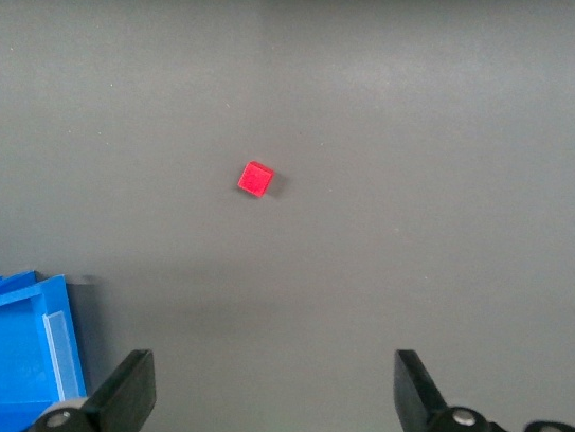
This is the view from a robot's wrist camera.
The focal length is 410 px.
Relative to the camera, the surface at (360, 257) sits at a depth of 60.6 centimetres.
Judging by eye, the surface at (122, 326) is 64.7 centimetres from the camera.
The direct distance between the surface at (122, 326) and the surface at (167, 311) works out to 8.0 centimetres.
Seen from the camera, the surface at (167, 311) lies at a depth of 63.9 centimetres.
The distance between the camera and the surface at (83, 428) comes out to 10.2 centimetres.
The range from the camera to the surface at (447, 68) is 55.3 centimetres.
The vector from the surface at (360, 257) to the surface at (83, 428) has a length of 52.9 centimetres.
